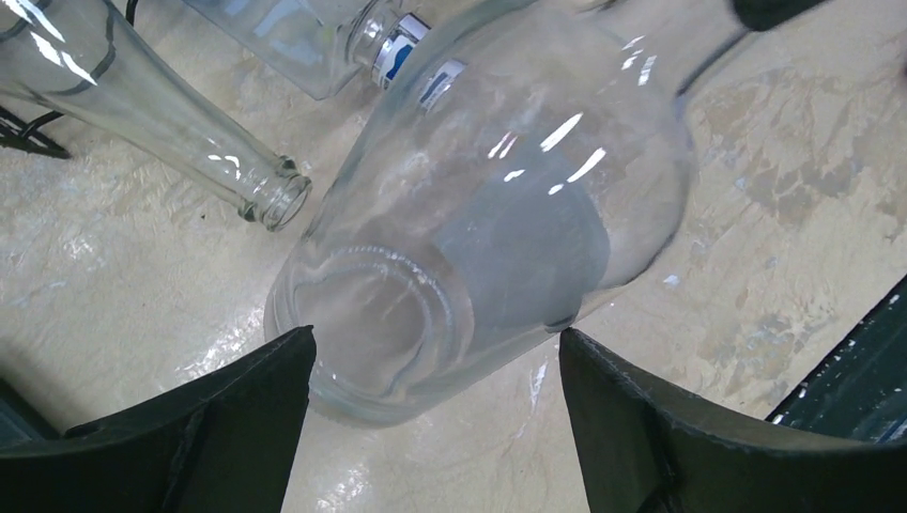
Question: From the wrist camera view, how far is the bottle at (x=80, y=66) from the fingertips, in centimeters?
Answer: My estimate: 17.1 cm.

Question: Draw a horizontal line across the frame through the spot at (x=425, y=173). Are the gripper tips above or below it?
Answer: In the frame, the gripper tips are below the spot at (x=425, y=173).

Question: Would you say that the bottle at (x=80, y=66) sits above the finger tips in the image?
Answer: Yes.

